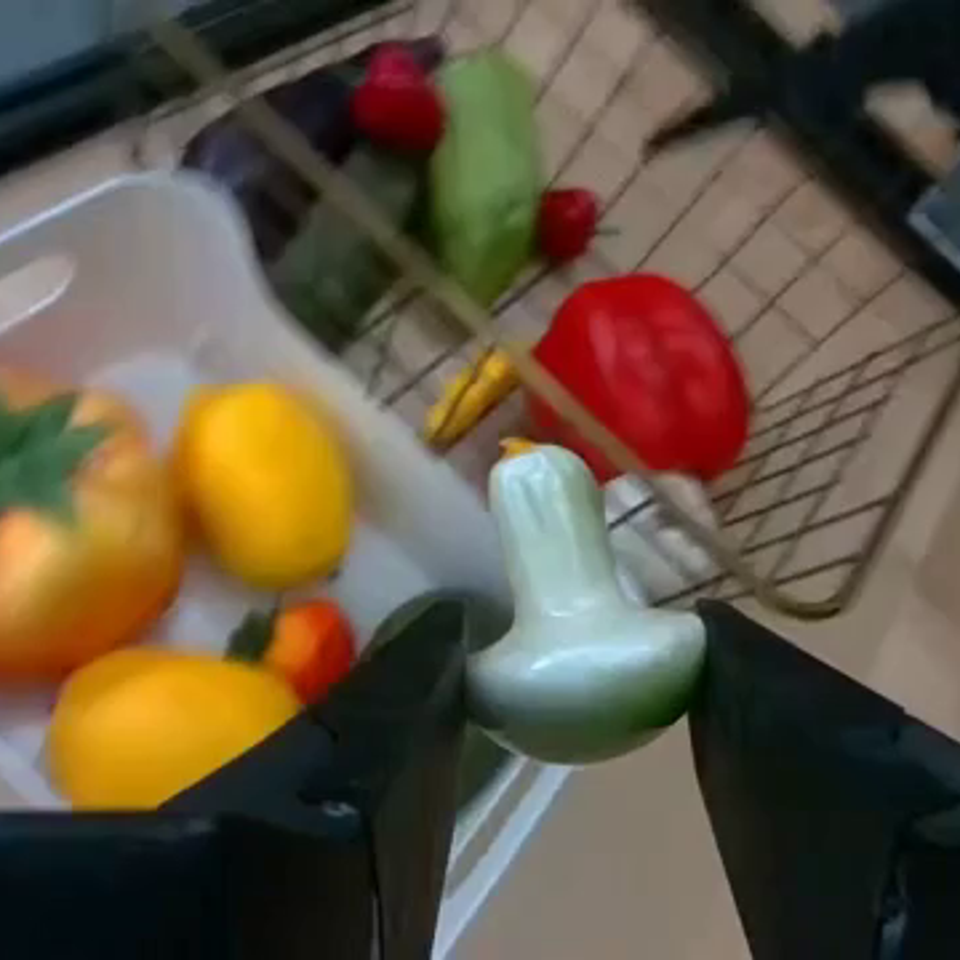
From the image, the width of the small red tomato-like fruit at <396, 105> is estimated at 3.4 cm.
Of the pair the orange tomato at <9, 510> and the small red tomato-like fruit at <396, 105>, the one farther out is the small red tomato-like fruit.
